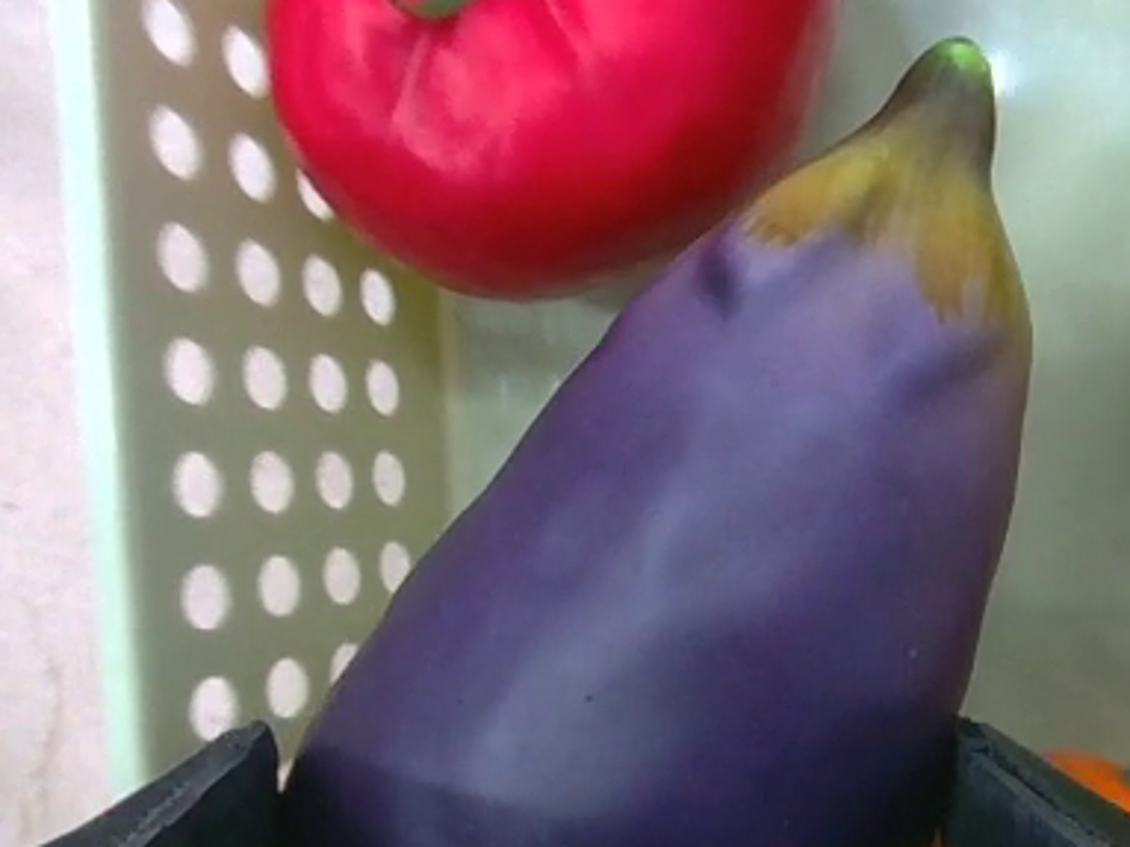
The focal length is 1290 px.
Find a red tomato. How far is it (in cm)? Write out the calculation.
Position in the image: (538, 134)
Edges: (272, 61), (824, 61)
Size in pixels = 824 - 272 = 552 px
Real size ≈ 7.1 cm
Distance from the camera = focal length · real size / size in pixels = 1290 · 7.1 / 552 = 16.6 cm
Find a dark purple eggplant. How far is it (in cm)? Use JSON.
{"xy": [618, 786], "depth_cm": 12.3}
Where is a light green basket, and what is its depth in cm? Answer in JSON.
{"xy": [314, 399], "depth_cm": 19.1}
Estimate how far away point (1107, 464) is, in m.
0.194
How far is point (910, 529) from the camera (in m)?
0.130
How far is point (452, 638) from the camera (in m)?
0.133
